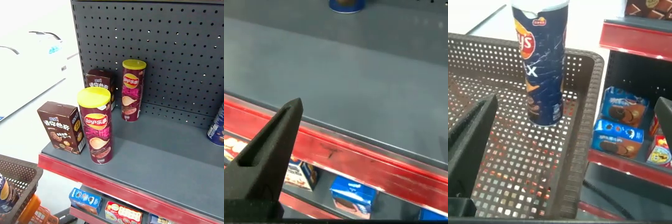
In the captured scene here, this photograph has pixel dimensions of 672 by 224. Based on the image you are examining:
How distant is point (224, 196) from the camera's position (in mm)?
70

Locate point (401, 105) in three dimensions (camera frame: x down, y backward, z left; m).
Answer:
(-0.008, -0.223, -0.075)

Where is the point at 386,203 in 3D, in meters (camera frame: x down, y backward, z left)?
(0.262, -0.557, -0.144)

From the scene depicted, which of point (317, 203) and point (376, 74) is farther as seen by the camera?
point (317, 203)

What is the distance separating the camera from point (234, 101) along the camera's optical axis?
24.4 cm

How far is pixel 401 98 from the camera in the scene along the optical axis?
0.752ft

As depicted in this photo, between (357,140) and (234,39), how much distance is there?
25.4 centimetres

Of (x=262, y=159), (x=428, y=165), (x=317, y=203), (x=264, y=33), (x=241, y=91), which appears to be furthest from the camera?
(x=317, y=203)

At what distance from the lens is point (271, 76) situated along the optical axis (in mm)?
269

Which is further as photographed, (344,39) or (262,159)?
(344,39)

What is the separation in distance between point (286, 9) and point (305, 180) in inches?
15.96

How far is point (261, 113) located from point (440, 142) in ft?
0.623

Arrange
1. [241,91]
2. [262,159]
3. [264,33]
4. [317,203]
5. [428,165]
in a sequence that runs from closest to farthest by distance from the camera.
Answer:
[262,159]
[428,165]
[241,91]
[264,33]
[317,203]

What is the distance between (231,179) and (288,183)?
0.576m

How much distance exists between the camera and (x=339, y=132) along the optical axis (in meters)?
0.208

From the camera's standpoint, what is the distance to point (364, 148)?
7.67 inches

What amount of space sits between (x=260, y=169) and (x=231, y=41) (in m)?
0.303

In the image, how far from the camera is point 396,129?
0.204 metres

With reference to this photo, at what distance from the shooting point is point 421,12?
341mm

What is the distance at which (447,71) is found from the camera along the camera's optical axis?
0.821 ft

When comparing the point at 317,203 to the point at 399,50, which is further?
the point at 317,203

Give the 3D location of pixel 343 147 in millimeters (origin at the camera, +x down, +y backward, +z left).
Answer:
(35, -202, -8)

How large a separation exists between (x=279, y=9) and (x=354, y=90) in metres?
0.241
